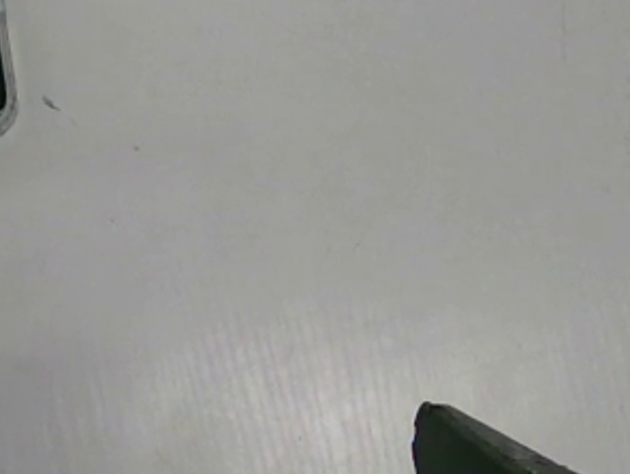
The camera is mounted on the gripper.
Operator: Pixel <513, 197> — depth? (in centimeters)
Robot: 33.6 cm
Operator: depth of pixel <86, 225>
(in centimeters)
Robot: 29.5 cm
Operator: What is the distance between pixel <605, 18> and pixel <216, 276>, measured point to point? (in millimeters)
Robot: 188 mm
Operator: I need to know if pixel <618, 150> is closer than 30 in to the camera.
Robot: Yes
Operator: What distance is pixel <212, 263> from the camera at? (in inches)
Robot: 11.9 in
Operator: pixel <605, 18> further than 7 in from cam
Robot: Yes
